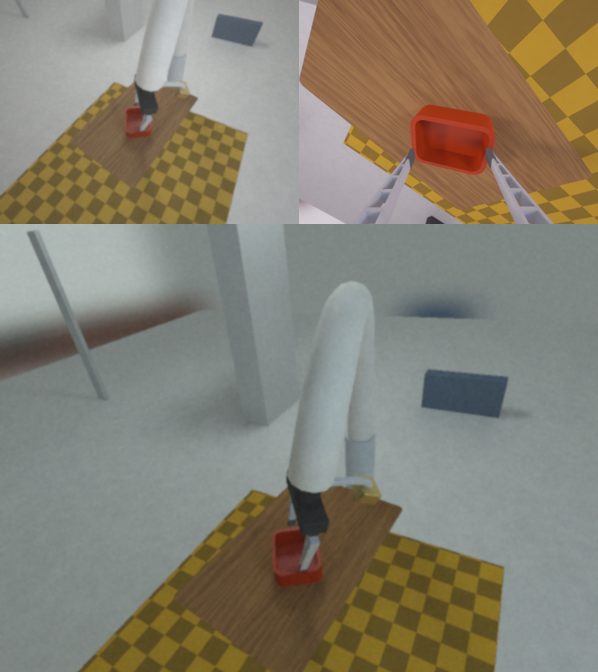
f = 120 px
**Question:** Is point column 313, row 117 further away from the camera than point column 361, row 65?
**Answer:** yes

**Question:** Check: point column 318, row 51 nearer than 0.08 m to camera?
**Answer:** no

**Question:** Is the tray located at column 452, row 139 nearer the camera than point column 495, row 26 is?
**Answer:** no

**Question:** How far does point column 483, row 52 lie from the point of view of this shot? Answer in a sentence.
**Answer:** Its depth is about 0.138 m.

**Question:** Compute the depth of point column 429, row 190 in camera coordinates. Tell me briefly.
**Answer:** Estimated at 0.294 m.

